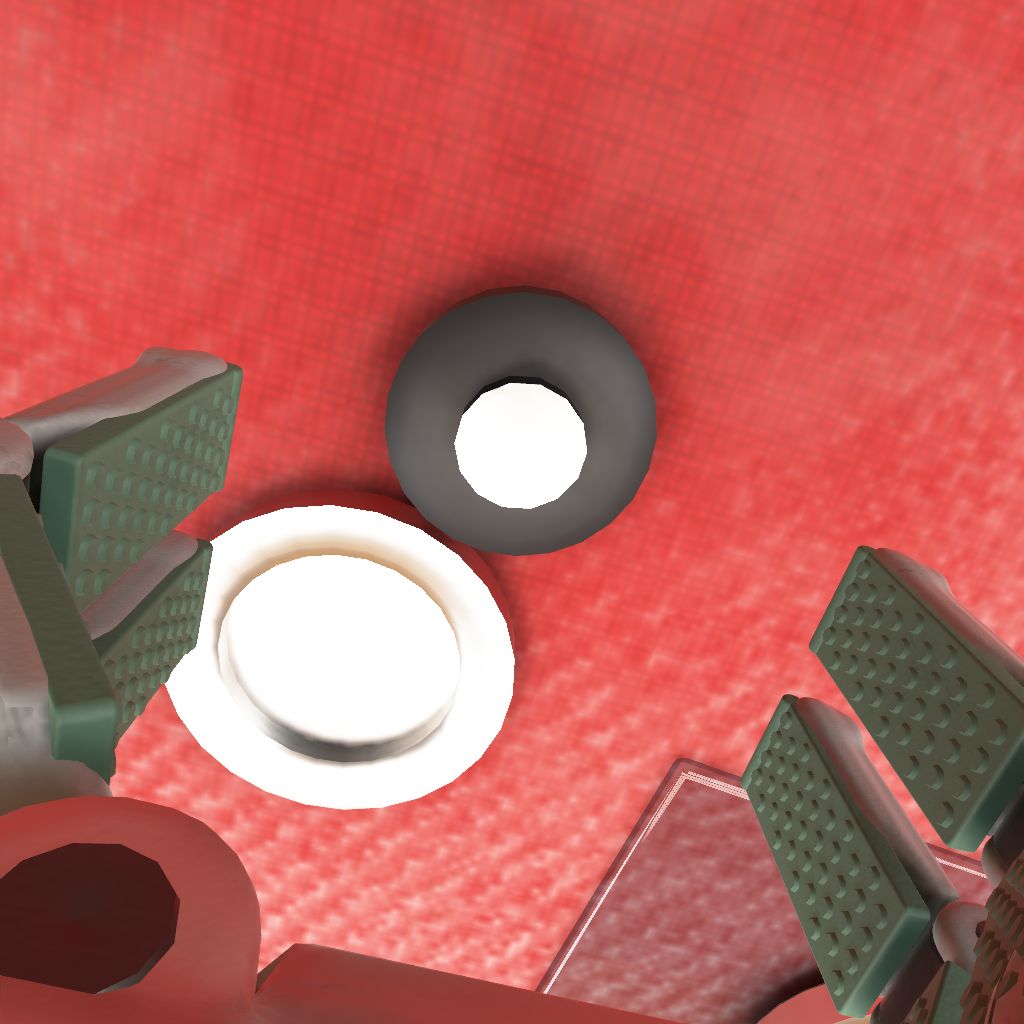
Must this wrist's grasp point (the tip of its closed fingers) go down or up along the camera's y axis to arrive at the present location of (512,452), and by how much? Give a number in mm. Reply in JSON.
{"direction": "up", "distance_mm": 30}

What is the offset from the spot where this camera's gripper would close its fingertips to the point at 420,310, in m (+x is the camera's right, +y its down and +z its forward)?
(-0.025, -0.069, 0.080)

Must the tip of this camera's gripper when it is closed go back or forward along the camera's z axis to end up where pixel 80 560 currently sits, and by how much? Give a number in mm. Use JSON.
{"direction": "back", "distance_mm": 45}

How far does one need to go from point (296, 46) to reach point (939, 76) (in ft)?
0.495

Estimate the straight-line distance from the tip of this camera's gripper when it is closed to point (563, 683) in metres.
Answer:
0.129

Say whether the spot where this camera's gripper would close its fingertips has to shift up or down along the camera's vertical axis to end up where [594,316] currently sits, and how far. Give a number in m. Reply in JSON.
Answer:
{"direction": "up", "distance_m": 0.063}

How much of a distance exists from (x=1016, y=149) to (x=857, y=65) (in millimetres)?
45

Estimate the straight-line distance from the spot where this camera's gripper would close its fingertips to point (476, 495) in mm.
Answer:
81

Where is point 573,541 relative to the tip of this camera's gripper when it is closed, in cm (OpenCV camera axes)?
(1.6, -0.8, 8.6)

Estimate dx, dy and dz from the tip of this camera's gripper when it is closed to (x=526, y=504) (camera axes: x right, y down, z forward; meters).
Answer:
(0.003, -0.018, 0.070)

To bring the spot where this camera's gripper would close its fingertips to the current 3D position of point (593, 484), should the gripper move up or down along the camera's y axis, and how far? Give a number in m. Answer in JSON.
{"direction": "up", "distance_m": 0.023}

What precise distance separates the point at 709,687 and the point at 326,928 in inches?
6.56

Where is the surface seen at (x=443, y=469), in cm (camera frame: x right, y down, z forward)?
(-1.7, -1.1, 20.3)

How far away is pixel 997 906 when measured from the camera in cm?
7.9

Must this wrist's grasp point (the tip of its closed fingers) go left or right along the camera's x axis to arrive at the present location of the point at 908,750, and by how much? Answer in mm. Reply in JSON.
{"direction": "right", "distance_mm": 52}

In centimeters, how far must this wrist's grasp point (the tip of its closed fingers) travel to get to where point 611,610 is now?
11.7

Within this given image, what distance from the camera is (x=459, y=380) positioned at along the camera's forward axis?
0.638 feet

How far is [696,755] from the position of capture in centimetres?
26.0

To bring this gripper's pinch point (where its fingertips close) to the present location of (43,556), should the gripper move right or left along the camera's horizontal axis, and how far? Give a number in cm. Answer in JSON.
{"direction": "left", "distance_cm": 3.7}

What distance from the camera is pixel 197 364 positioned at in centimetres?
11.0
